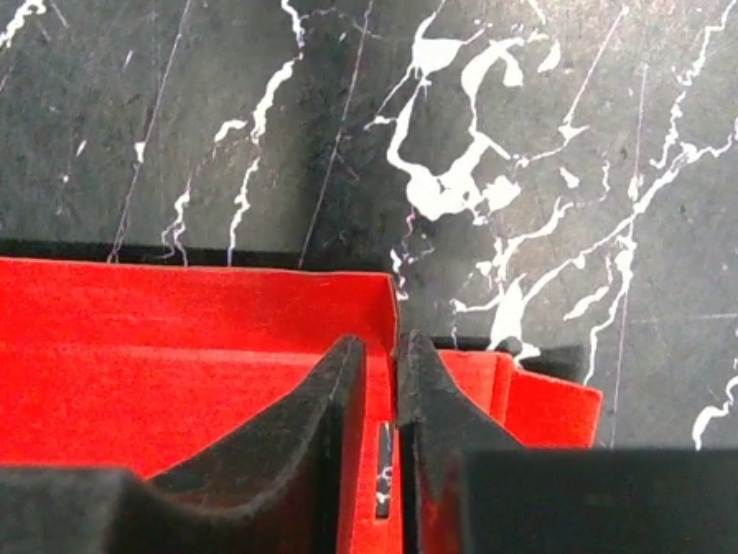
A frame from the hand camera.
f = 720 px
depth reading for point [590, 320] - 17.1 cm.
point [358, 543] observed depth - 20.0 cm.
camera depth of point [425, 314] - 17.2 cm.
